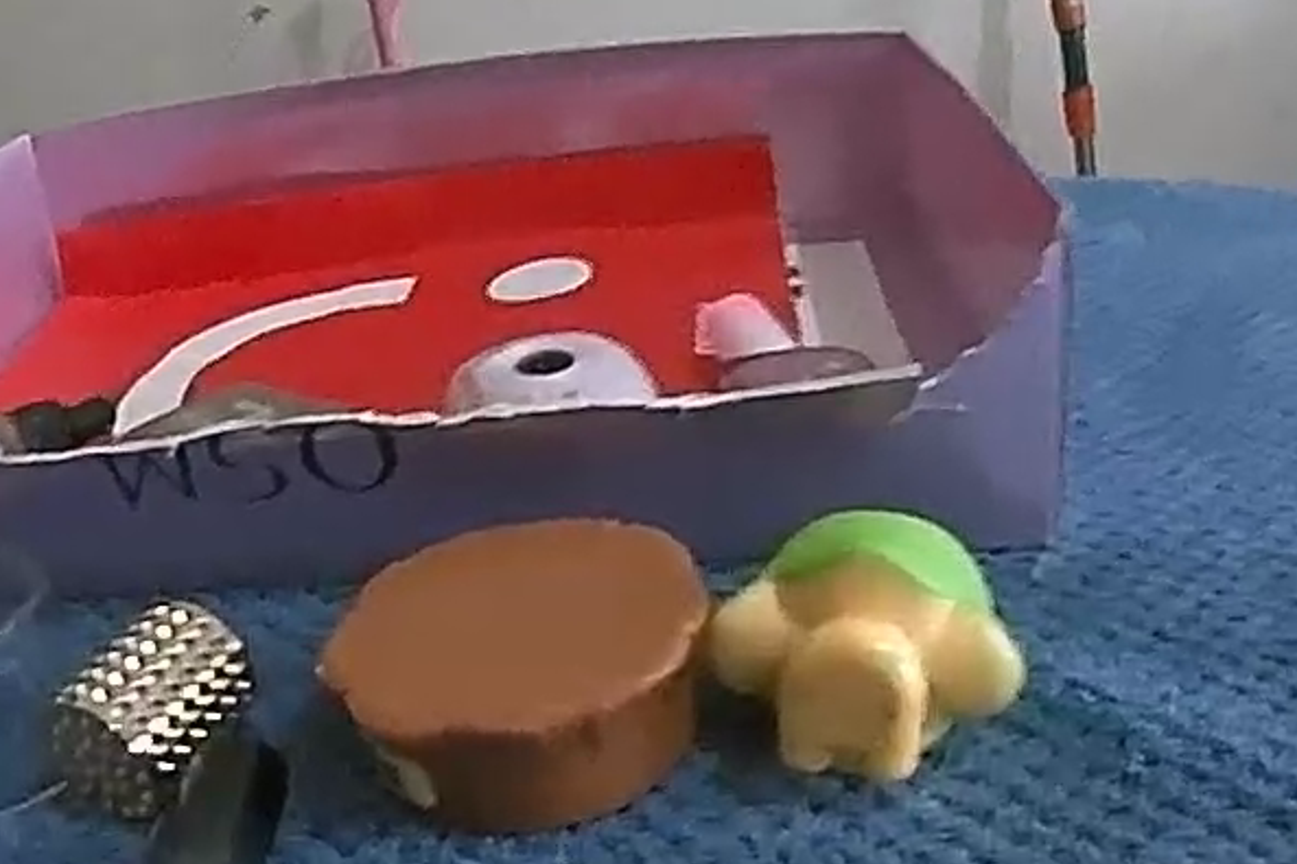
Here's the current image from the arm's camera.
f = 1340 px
> If the turtle toy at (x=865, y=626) slid sideways at a constant speed, which way, right or left, would get it out of the photo sooner?
A. right B. left
A.
> Going to the turtle toy after the gold studded cylinder at (x=136, y=716), would the gripper head left or right?
A. left B. right
B.
